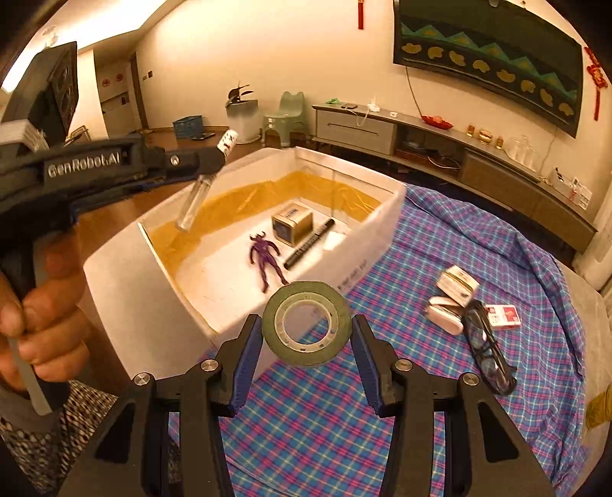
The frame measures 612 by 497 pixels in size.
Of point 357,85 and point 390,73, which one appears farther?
point 357,85

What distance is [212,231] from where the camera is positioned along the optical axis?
0.359 m

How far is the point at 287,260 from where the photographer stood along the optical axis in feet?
1.136

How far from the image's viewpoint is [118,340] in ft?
0.833

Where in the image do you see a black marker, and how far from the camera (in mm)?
[310, 243], 372 mm

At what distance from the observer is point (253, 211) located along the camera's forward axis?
16.01 inches

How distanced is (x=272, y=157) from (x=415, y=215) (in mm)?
307

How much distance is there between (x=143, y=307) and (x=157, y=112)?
4726 mm

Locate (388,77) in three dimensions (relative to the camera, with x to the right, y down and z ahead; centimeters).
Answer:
(60.6, -133.5, 126.9)

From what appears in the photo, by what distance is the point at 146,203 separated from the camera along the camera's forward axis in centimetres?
147.8

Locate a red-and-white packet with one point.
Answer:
(505, 316)

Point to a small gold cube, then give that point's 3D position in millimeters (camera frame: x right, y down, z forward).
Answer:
(292, 228), at (-21, -47, 354)

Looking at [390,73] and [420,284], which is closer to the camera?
[420,284]

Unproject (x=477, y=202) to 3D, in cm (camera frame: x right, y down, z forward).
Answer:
(117.8, -39.2, 126.3)

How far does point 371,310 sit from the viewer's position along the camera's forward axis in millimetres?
297

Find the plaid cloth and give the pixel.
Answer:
(344, 421)

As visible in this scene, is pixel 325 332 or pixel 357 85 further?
pixel 357 85

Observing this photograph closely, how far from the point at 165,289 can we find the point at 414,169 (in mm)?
1785

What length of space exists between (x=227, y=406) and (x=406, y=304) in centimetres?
29.2

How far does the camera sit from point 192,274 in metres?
0.345

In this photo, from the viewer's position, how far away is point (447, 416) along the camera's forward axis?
58 millimetres
